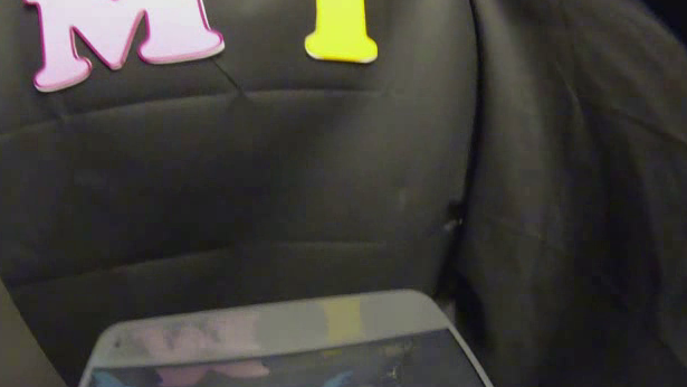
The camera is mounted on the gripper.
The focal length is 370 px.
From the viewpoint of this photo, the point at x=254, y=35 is 61.3 cm away.
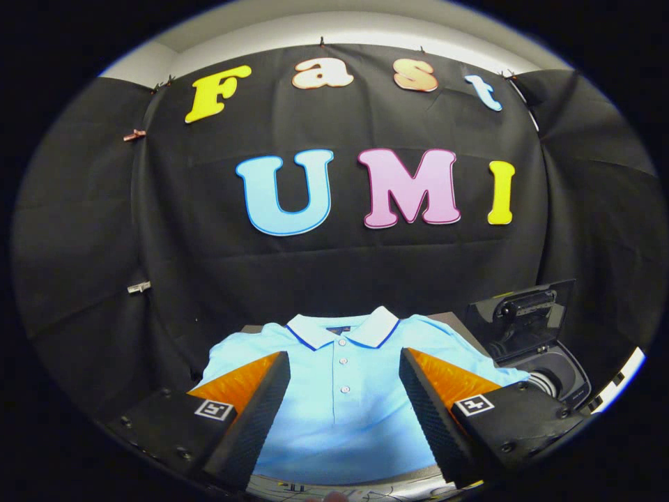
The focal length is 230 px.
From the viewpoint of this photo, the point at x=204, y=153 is 64.3 cm away.
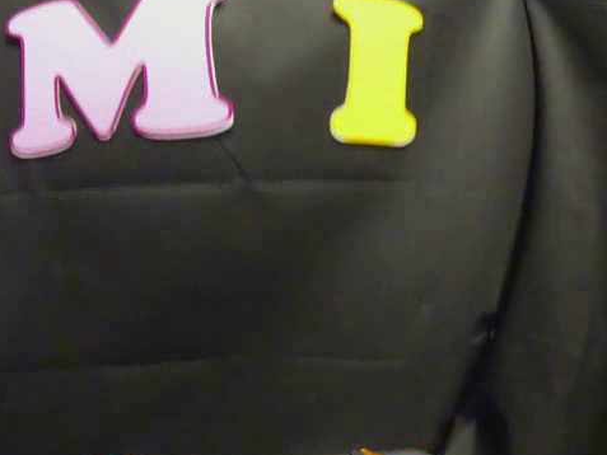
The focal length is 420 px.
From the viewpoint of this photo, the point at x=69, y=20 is 51.0 cm away.
